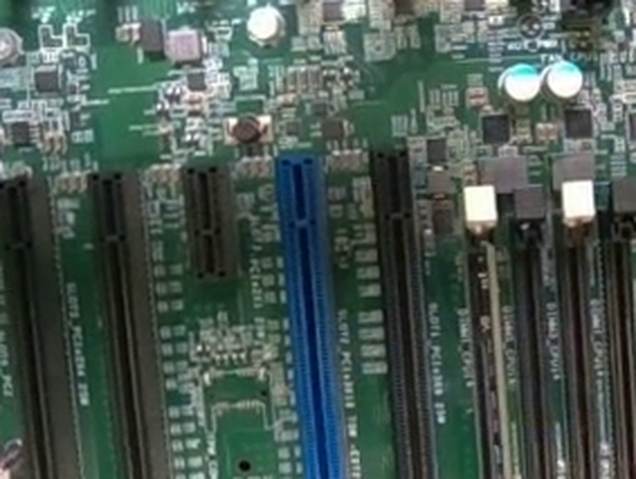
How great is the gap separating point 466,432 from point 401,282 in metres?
0.04

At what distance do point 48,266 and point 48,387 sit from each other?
0.03 m

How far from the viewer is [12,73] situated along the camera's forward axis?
210mm

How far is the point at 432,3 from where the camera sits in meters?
0.20

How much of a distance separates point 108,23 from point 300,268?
7.0 cm

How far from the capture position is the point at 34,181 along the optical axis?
0.20 m

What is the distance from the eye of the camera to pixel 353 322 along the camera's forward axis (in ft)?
0.67

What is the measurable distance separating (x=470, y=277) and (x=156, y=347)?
7.3 cm

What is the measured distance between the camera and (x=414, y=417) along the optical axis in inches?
7.92

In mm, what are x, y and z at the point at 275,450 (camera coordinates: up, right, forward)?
(-49, -9, 208)

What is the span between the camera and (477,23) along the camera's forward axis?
0.646ft

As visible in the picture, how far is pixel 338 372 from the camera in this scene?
20.0 cm

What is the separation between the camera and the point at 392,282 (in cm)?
19.7

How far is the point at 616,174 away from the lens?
7.65 inches

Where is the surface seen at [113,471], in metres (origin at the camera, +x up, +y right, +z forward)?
(-0.054, -0.046, 0.213)

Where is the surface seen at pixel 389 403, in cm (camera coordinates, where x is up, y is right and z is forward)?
(-3.8, 1.7, 20.3)

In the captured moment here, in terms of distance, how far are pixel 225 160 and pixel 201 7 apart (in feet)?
0.11

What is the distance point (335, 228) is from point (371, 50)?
4.1cm
